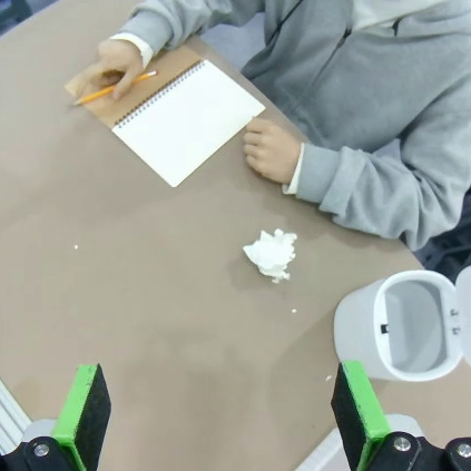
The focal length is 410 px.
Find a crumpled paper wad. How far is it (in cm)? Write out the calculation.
Location: (272, 254)
Endpoints: (258, 270), (297, 235)
Apparent span = √((297 − 258)² + (270 − 235)²) = 52 px
Real span ≈ 7.5 cm
Distance = focal length × real span ÷ apparent span = 410 × 7.5 ÷ 52 = 59.1 cm
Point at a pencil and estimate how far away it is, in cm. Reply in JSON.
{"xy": [94, 97], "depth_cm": 58.6}
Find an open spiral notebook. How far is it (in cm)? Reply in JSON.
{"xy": [187, 120], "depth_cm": 60.6}
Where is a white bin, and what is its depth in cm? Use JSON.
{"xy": [401, 329], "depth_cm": 57.7}
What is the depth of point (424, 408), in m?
0.580
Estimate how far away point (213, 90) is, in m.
0.624
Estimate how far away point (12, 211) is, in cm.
53.3
